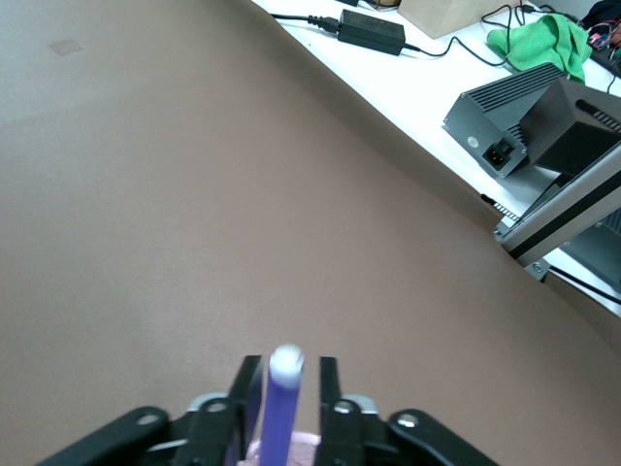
The spot at pixel column 110, row 350 or the spot at pixel column 251, row 162: which one is nearer the camera?
Answer:
spot at pixel column 110, row 350
The spot at pixel column 3, row 177 or the spot at pixel column 71, row 92: which one is nearer the camera?
Answer:
spot at pixel column 3, row 177
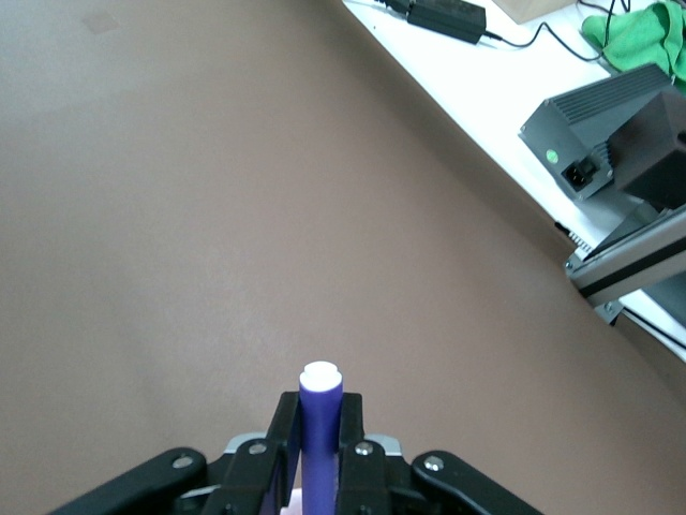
The spot at pixel column 220, row 73 or the spot at pixel column 152, row 426: which one is nearer the camera?
Answer:
spot at pixel column 152, row 426
The spot at pixel column 79, row 418 or the spot at pixel column 476, row 96: which one is nearer the camera?
Answer:
spot at pixel column 79, row 418
